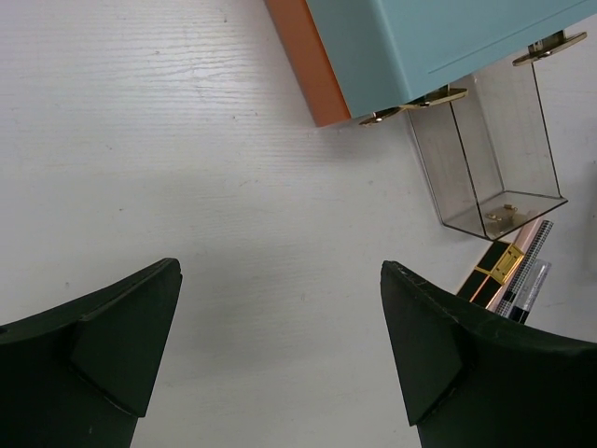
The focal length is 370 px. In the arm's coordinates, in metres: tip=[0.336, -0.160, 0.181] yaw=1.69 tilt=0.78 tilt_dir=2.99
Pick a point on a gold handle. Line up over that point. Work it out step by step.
Gold handle: at (556, 42)
Going straight down, the gripper lands at: (235, 219)
Gap right in the image ≈ 0.179 m
Gap up in the image ≈ 0.116 m
Image right, in the arm's axes = (cos(yaw), sin(yaw)) = (cos(1.69), sin(1.69)) = (-0.119, 0.993)
Image up, in the arm's axes = (-sin(yaw), cos(yaw)) = (-0.993, -0.119)
Move = gap right · image right + gap up · image up = 0.179 · (-0.119, 0.993) + 0.116 · (-0.993, -0.119) = (-0.136, 0.164) m
New position = tip + move = (0.336, -0.160) + (-0.136, 0.164) = (0.200, 0.004) m
Length of the move = √((-0.136)² + 0.164²) = 0.213 m
Lined up before the move (within 0.02 m)? 0.213 ≥ 0.02, so no
